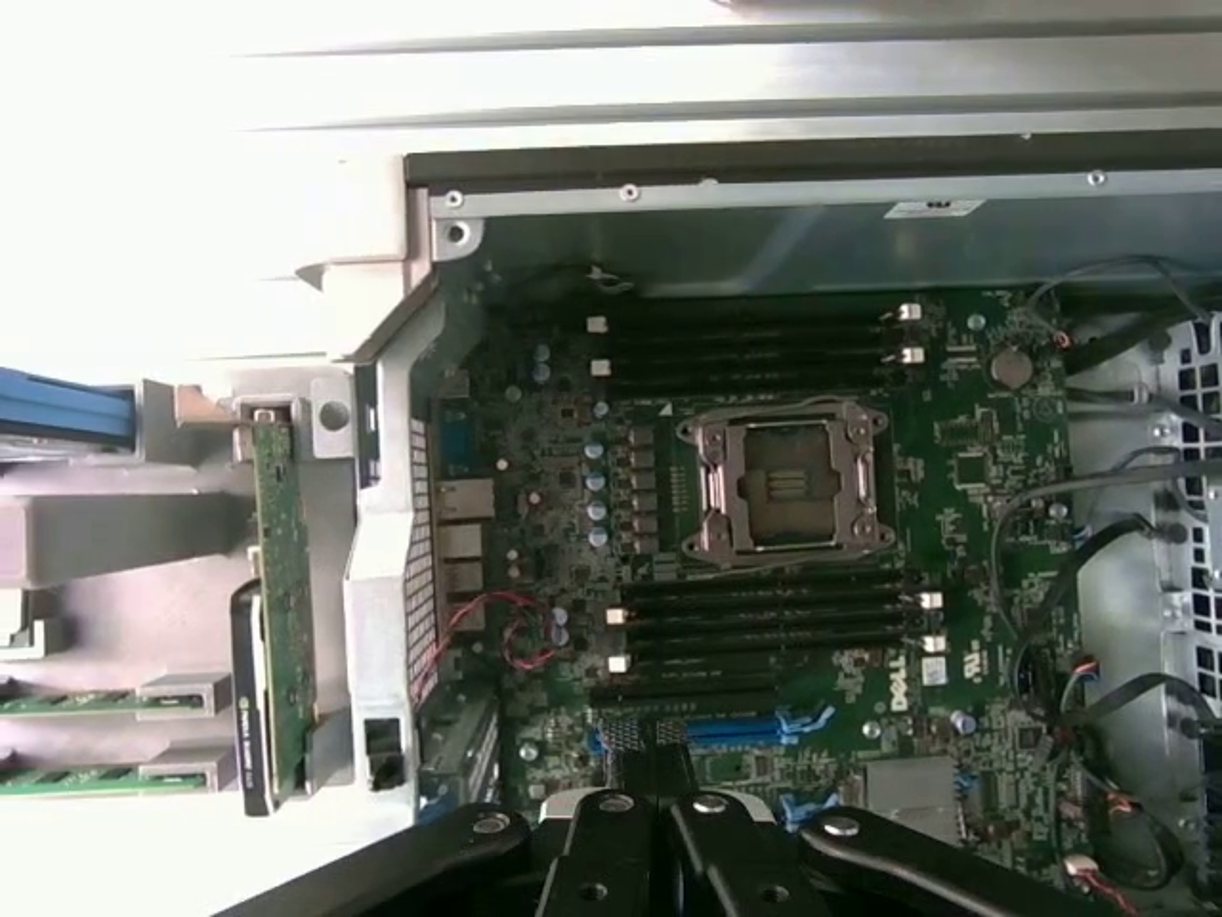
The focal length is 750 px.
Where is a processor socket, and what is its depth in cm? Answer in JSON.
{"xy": [787, 495], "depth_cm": 36.0}
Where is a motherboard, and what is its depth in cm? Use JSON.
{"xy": [718, 507], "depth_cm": 35.6}
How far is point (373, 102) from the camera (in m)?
0.383
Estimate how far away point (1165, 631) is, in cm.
38.1
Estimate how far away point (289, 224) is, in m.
0.216
